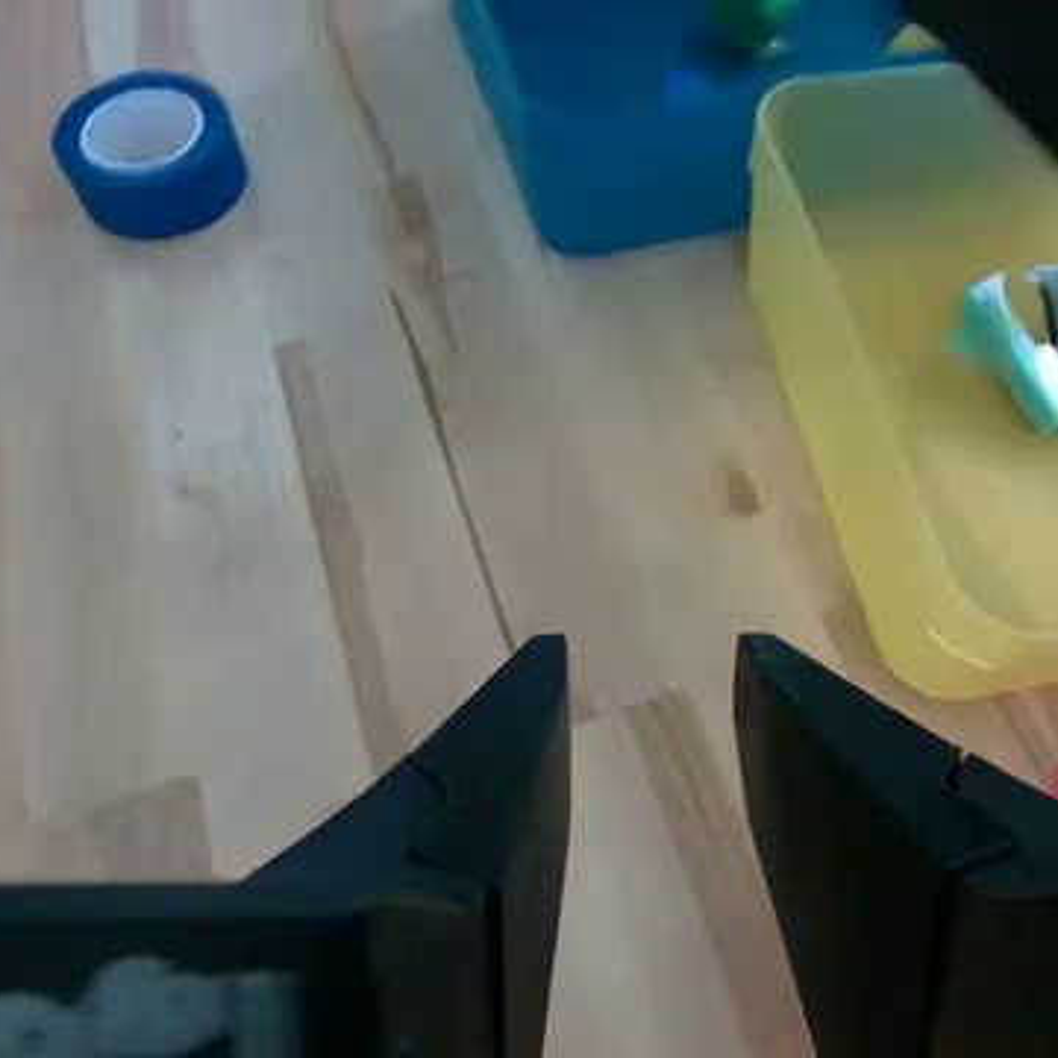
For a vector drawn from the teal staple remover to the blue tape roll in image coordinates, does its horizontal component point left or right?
left
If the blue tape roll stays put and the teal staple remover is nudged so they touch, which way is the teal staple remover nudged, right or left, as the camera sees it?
left
